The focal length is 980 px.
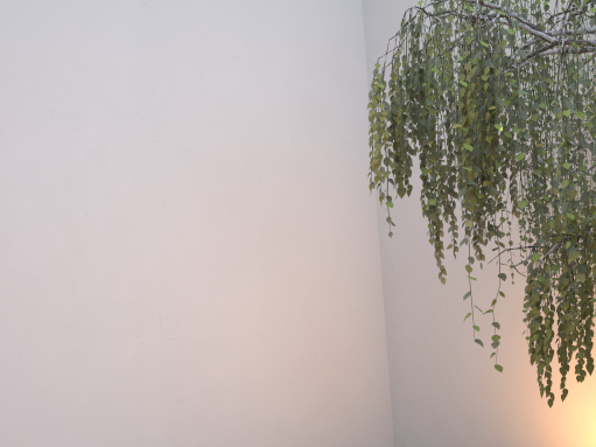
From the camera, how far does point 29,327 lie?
4.23 meters

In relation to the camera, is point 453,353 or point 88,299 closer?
point 88,299

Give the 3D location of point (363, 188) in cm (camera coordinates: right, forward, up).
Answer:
(34, 539, 18)

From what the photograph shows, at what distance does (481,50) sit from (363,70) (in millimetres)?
2696

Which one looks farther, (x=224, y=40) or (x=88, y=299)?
(x=224, y=40)

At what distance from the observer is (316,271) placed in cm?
513

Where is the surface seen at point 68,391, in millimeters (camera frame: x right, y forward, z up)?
(-923, 4275, -703)

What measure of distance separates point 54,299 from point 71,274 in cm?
13

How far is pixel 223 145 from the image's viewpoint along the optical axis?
16.1 feet

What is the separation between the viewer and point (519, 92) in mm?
2899

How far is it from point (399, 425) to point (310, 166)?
1450 millimetres

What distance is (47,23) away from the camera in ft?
14.7

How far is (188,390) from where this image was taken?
4596 mm

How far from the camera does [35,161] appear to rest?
4.35m

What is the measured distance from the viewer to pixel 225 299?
4.78m

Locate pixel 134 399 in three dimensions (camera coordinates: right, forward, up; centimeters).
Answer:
(-69, 444, -77)

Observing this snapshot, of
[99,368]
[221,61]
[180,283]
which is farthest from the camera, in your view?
[221,61]

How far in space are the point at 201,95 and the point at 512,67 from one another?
213cm

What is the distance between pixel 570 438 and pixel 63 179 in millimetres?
2470

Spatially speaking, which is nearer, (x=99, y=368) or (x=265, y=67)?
(x=99, y=368)

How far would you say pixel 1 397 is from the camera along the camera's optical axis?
13.5ft

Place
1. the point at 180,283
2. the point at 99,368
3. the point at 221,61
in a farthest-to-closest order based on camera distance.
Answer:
the point at 221,61 > the point at 180,283 > the point at 99,368

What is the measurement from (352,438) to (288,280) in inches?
35.5
